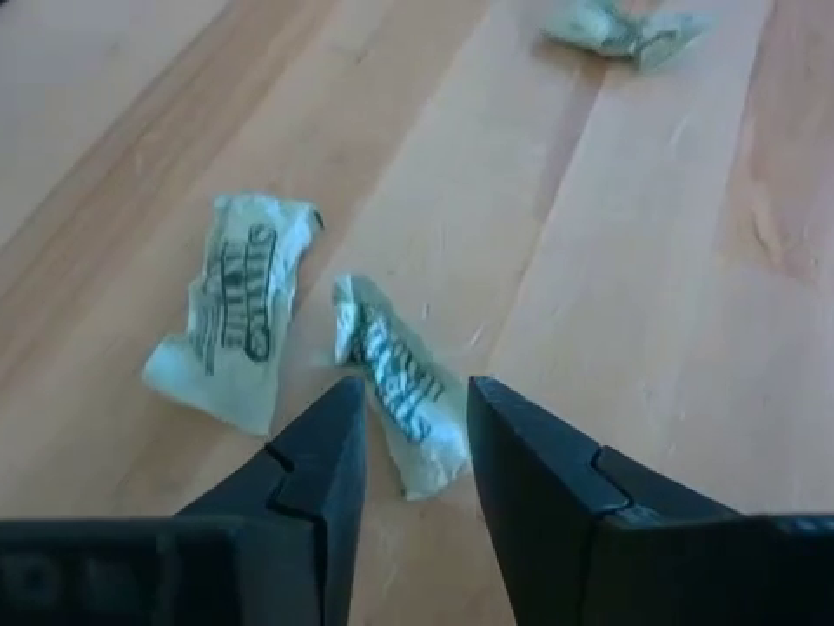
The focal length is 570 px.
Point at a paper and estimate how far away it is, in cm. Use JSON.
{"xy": [211, 367], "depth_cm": 12.0}
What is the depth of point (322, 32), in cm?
18.4
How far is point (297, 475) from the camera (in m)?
0.067
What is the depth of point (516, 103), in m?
0.173
